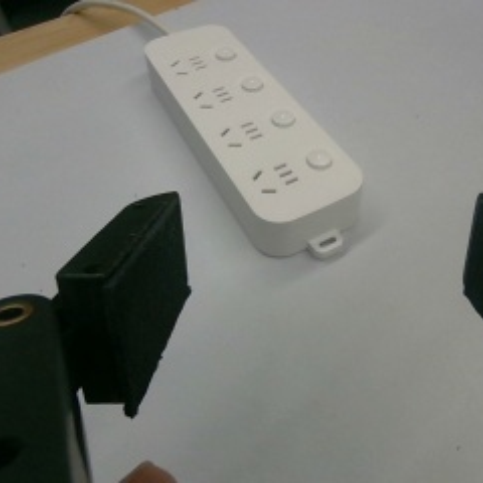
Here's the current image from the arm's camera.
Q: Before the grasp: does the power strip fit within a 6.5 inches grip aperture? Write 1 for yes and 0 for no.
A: 1
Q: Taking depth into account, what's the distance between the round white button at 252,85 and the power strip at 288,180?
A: 3.5 inches
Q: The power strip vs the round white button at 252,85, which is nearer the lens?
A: the power strip
